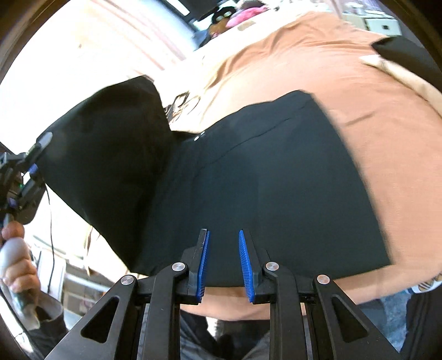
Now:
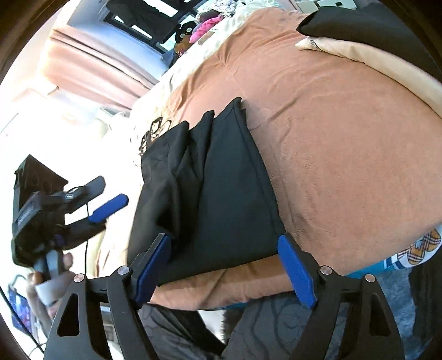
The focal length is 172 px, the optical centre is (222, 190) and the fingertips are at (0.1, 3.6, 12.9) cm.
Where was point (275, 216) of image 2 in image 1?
[370, 228]
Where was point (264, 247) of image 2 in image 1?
[353, 264]
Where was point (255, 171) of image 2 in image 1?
[345, 172]
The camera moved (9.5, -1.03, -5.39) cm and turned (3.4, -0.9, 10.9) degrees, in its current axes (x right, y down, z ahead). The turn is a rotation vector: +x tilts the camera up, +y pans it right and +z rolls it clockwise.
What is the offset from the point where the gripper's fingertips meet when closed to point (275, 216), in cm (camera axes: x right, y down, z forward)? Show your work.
In image 1: (370, 228)
Lens distortion: too large to triangulate
Depth ≈ 15.9 cm
Right of the camera ≈ 5.1 cm
Down from the camera ≈ 2.6 cm
From the fingertips = (right, down, depth) - fingertips = (5.1, 2.6, 15.9) - (0.1, 3.6, 12.9) = (5.0, -1.0, 3.0) cm
Between the fingers? no
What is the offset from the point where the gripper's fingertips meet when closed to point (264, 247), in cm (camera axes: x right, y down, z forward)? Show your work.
In image 1: (353, 264)
Lens distortion: too large to triangulate
Depth ≈ 15.4 cm
Right of the camera ≈ 4.0 cm
Down from the camera ≈ 5.5 cm
From the fingertips = (right, down, depth) - fingertips = (4.0, 5.5, 15.4) - (0.1, 3.6, 12.9) = (3.9, 1.9, 2.5) cm
Between the fingers? no
